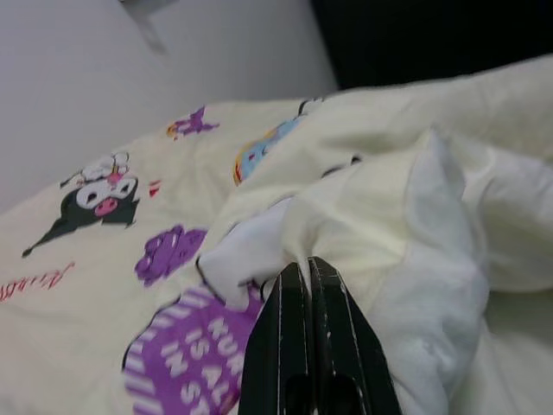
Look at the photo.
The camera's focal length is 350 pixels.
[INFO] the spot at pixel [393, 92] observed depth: 227 mm
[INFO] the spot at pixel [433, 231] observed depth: 118 mm
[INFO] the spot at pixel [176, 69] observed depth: 854 mm
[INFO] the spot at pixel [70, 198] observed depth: 655 mm
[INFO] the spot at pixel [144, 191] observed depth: 609 mm
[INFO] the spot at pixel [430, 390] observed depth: 86 mm
